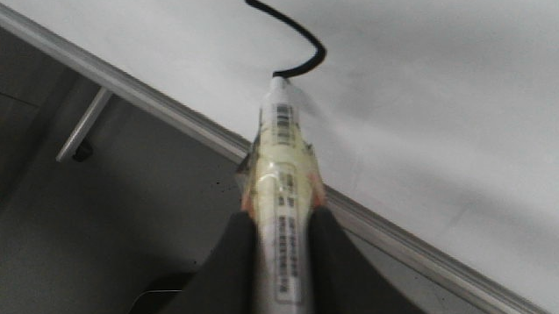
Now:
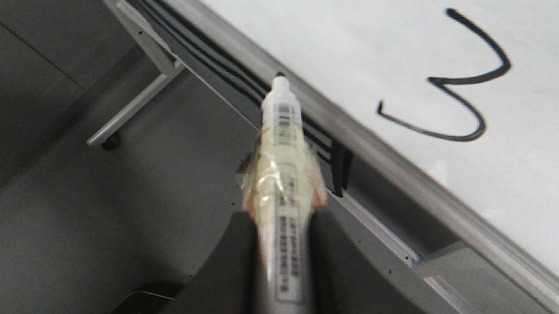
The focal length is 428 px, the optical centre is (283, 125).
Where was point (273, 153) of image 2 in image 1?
moved
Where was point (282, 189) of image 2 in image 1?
moved
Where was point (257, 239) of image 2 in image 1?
on the gripper
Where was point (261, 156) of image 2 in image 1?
moved
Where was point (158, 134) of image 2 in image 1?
[127, 133]
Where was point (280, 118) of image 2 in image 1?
moved
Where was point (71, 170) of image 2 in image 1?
[52, 189]
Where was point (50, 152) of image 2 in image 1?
[25, 176]
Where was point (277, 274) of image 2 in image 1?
moved
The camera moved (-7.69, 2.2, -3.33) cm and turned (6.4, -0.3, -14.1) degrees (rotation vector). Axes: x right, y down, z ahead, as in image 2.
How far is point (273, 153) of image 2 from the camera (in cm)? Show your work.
Same point in image 1: it moved, so can't triangulate
Estimated depth ≈ 12.3 cm
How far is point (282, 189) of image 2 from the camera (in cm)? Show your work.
Same point in image 1: it moved, so can't triangulate
Estimated depth ≈ 11.0 cm
